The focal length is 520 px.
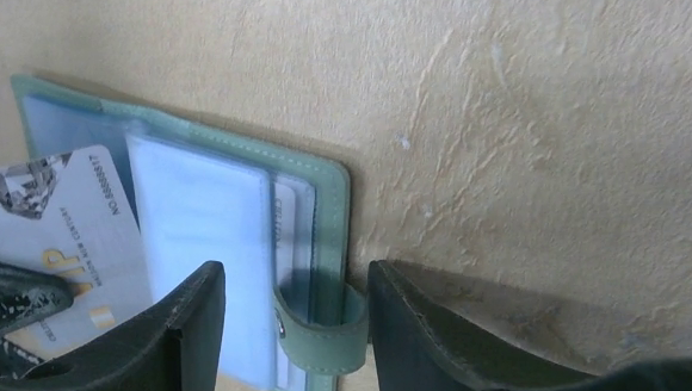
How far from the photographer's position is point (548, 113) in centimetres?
11.4

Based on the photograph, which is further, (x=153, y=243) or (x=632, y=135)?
(x=153, y=243)

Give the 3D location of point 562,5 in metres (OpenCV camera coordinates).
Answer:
(0.042, -0.037, 0.105)

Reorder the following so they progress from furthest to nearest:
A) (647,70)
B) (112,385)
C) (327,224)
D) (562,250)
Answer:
(327,224) > (562,250) > (647,70) > (112,385)

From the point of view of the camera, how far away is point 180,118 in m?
0.169

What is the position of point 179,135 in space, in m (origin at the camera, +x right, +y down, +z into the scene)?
(-0.055, -0.020, 0.167)

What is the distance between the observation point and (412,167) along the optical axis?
0.443 ft

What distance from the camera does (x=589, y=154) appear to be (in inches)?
4.44

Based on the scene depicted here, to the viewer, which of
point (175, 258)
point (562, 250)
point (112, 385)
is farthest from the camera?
point (175, 258)

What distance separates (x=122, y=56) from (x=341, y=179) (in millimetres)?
93

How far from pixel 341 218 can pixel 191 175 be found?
5.3 centimetres

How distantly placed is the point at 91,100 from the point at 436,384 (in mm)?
170

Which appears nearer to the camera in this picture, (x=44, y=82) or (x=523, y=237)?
(x=523, y=237)

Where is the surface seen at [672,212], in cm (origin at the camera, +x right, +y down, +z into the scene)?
(6.5, 0.4, 11.0)

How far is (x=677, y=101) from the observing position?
102mm

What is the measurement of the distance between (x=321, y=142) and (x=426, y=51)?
0.129 feet

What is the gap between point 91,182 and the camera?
17.4 cm

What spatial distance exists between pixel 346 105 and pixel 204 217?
0.211ft

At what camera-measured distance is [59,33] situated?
0.611ft

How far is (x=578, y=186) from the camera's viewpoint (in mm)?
117

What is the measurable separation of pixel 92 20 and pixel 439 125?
12.8 cm

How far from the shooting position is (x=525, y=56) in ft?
0.367

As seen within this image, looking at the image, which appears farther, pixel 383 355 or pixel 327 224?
pixel 327 224
